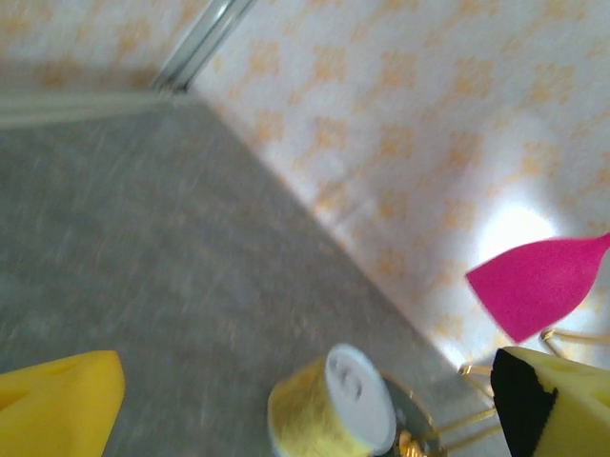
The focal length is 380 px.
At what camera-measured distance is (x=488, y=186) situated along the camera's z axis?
20.62 inches

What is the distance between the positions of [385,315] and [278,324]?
24.3cm

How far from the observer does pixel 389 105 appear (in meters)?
0.519

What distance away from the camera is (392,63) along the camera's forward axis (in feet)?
1.641

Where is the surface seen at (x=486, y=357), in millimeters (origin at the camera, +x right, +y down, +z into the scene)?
(303, 209, 605)

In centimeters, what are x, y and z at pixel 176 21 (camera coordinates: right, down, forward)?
(-15.7, -26.4, 47.1)

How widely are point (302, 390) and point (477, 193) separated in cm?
40.1

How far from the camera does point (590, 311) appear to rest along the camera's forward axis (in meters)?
0.548

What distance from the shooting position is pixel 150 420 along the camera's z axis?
214mm

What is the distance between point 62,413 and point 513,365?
0.313 feet

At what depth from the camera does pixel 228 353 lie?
287 millimetres

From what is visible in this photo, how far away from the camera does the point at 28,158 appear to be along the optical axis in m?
0.262

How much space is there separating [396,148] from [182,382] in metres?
0.421

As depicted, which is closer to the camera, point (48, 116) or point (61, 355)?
point (61, 355)

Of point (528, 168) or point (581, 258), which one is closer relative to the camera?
point (581, 258)

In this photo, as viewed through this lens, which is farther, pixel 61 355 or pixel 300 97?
pixel 300 97

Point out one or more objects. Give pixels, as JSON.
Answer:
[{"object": "bright pink glass", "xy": [538, 286]}]

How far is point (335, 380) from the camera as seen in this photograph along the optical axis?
0.259m
